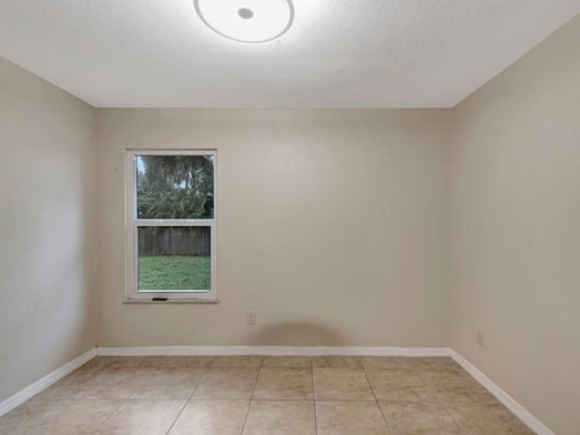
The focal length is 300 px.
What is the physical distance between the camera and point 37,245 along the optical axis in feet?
7.37

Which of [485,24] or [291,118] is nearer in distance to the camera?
[485,24]

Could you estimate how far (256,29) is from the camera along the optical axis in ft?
4.99

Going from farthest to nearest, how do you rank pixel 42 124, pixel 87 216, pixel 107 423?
pixel 87 216
pixel 42 124
pixel 107 423

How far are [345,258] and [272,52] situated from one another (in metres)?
1.83

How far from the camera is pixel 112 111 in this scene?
290 centimetres

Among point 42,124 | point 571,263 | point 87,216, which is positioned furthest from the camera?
point 87,216

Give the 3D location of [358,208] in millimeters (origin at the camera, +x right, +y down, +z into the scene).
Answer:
(665, -87, 2829)

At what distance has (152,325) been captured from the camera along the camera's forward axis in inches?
113

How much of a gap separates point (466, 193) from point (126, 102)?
316cm

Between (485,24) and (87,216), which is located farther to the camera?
(87,216)

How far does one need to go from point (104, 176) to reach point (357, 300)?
2704 mm

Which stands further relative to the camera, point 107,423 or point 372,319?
point 372,319

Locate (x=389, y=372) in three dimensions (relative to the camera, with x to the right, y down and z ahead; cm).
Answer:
(86, 132, 248)

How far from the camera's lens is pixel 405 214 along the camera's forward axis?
2817 millimetres

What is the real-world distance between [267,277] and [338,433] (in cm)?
140

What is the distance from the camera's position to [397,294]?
2.81 m

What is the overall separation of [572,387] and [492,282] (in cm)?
80

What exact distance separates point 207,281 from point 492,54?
9.47 ft

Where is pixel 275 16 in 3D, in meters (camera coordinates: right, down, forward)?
(-0.07, -0.97, 1.45)

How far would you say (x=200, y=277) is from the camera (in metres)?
2.93

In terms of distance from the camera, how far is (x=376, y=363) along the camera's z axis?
2.64 meters

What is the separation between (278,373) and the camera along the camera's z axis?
8.14ft
